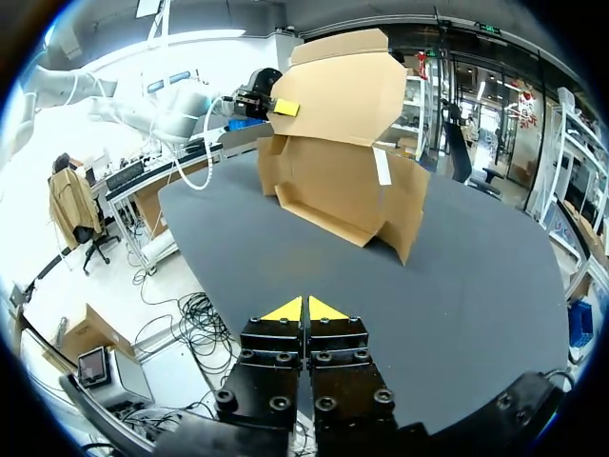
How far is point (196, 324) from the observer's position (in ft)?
2.921

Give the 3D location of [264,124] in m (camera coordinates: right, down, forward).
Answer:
(-0.444, -1.089, 1.856)

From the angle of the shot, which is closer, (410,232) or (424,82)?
(410,232)

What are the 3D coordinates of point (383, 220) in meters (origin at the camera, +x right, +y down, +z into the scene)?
(0.114, -0.013, 0.284)

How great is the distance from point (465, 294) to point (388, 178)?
19.0cm

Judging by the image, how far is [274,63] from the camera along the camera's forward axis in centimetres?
287.1

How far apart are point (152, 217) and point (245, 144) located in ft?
3.906

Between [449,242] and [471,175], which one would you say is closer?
[449,242]

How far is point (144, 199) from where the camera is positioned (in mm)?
1083

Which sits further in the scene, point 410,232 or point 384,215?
point 384,215

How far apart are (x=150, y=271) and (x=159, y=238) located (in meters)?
0.281

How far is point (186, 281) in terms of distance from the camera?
3.785ft

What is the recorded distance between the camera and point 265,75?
304 millimetres

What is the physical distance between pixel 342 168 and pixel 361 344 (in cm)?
26.8

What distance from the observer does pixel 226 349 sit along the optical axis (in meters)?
0.796

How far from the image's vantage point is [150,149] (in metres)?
1.977

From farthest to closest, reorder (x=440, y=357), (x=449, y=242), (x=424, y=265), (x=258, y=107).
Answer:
(x=258, y=107), (x=449, y=242), (x=424, y=265), (x=440, y=357)

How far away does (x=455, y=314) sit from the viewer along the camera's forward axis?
175 mm

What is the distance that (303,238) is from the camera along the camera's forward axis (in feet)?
1.032

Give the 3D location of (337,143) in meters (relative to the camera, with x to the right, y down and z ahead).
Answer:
(0.047, -0.130, 0.284)

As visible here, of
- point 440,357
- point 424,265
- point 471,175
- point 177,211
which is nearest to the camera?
point 440,357

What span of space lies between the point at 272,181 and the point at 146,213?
132.1 centimetres

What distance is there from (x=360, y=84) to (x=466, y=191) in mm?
474
